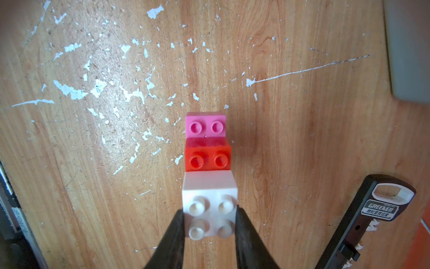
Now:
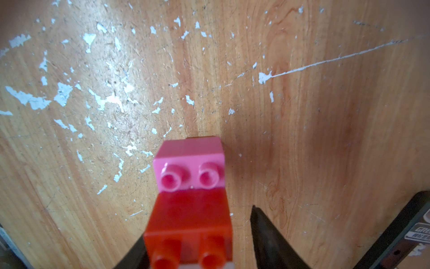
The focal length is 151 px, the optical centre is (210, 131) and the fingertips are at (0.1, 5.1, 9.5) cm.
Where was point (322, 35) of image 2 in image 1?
[288, 55]
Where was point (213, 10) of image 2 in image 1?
[215, 34]
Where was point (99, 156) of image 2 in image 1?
[119, 140]
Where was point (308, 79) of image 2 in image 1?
[281, 85]
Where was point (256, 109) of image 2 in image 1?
[244, 105]
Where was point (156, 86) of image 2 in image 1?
[171, 85]
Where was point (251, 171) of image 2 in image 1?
[241, 155]
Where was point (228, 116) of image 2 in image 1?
[223, 110]
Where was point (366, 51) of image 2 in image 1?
[318, 67]
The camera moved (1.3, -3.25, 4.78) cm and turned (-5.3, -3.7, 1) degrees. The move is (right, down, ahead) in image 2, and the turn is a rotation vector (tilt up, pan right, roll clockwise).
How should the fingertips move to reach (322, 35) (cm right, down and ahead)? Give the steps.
Same point in image 1: (288, 55)
Lens distortion: small
Without the rotation = (288, 55) rotated by (5.3, 3.7, -1) degrees = (304, 32)
Parallax in x = 304 - 322 = -18 px
Pixels from centre = 304 - 210 = 94 px
Depth = (focal length * move right - pixels from centre * move ahead) / parallax = (151 * 1.3 - 94 * 4.78) / (-18) = (196.3 - 449.32) / (-18) = -253.02 / (-18) = 14.1 cm
Right of the camera ≈ 10.5 cm
Down from the camera ≈ -8.4 cm
From the fingertips = (right, down, depth) - fingertips = (10.5, -8.4, 14.1) - (0.1, 5.1, 9.5) = (10.4, -13.5, 4.6) cm
If I closed now, would that point be between the fingertips? no
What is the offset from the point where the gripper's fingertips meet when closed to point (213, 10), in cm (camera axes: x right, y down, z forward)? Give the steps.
Same point in image 1: (215, 34)
Lens distortion: small, but non-square pixels can throw off triangulation
Depth by eye ≈ 12.8 cm
Right of the camera ≈ 0.2 cm
Down from the camera ≈ -9.6 cm
From the fingertips = (right, down, depth) - fingertips = (0.2, -9.6, 12.8) - (0.1, 5.1, 9.5) = (0.1, -14.7, 3.3) cm
If I closed now, would that point be between the fingertips? no
